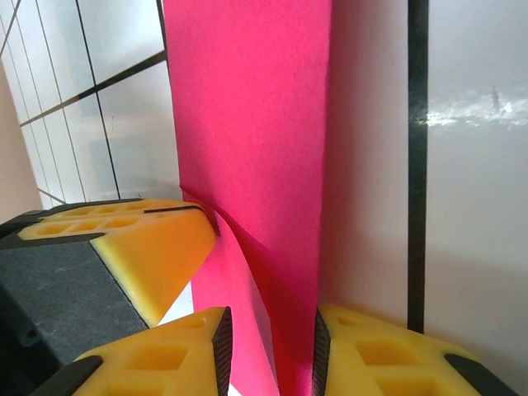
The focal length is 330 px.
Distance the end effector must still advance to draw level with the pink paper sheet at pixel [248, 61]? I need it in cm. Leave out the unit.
3.3
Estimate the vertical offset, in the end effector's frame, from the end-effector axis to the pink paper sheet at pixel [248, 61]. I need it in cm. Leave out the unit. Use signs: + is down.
-6.7
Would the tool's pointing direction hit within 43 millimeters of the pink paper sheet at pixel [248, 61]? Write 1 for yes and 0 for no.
0
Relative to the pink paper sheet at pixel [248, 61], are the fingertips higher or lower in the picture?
lower
